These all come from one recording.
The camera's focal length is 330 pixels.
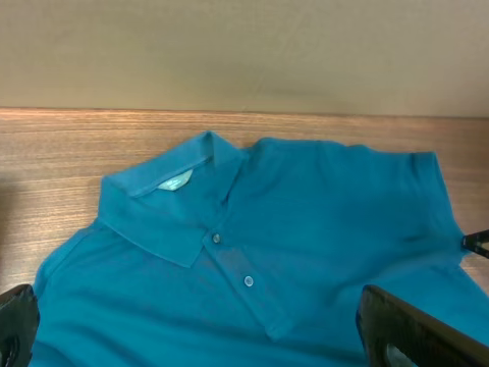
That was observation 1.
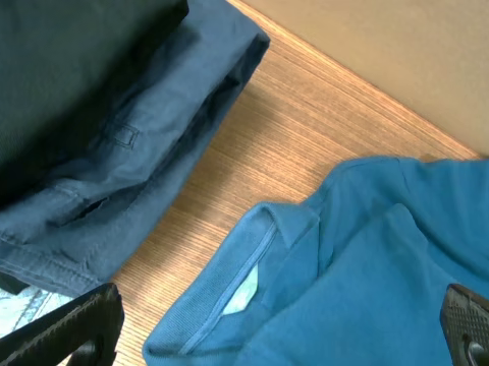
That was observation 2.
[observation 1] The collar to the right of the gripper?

no

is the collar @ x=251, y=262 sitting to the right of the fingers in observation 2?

no

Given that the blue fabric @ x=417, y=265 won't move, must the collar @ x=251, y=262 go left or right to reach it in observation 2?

right

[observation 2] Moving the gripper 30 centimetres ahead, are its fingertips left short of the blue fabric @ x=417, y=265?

no

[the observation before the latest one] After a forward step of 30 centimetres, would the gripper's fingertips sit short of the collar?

no

